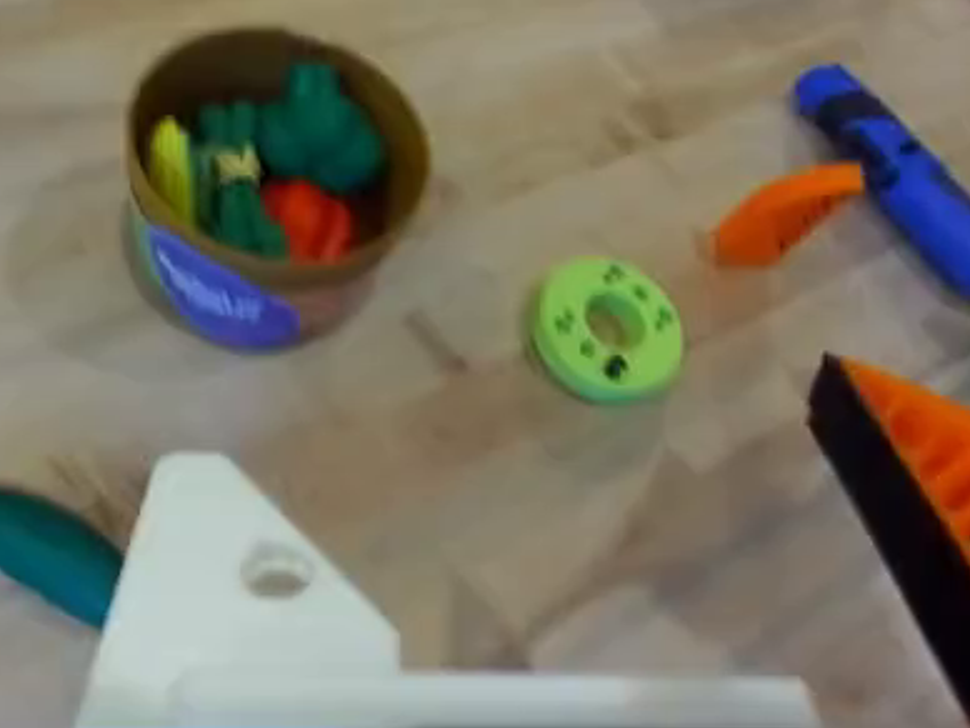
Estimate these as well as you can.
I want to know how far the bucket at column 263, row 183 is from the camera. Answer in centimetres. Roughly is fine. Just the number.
45

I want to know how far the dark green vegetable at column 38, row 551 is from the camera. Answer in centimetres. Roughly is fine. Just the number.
37

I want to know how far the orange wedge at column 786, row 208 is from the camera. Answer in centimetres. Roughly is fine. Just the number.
55

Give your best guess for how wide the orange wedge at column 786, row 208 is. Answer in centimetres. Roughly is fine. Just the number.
4

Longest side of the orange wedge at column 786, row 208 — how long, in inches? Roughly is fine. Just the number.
4

